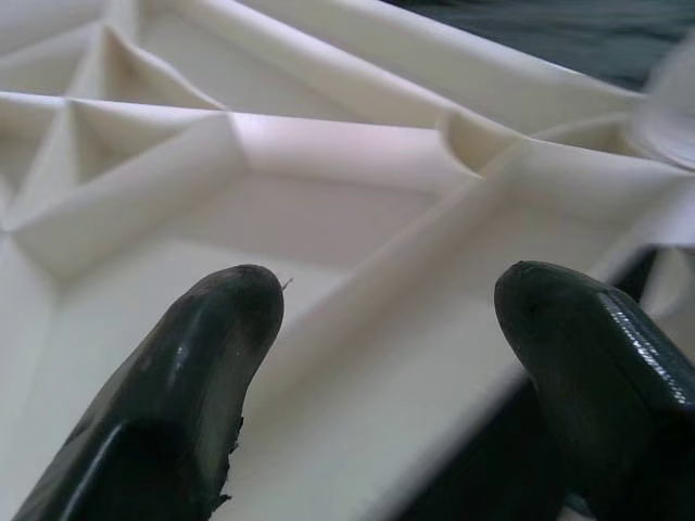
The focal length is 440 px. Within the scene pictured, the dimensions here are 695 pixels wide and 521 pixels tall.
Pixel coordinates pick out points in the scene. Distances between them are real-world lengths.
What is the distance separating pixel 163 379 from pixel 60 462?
0.055 ft

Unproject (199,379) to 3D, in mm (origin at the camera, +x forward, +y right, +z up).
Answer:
(60, -21, -16)

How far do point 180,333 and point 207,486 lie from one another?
0.073 ft

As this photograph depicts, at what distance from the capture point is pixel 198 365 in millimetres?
62

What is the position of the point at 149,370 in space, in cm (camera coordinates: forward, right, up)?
(5.9, -2.7, -1.5)

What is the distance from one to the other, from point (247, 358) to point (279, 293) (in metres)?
0.022

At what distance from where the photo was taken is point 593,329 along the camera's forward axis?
2.61 inches

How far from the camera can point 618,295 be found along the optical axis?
0.071 metres

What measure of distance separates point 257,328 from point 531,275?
0.056 meters

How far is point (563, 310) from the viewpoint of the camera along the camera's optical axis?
2.96 inches

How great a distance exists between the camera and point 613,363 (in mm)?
62

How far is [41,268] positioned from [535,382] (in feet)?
0.680

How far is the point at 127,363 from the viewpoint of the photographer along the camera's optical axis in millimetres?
63

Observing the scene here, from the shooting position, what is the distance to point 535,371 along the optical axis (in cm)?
8.4

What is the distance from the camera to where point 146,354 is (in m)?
0.062

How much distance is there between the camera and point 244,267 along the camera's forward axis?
96 mm

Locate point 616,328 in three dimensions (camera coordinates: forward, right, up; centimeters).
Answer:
(6.5, 3.9, -1.0)

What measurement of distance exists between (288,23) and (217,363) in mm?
282
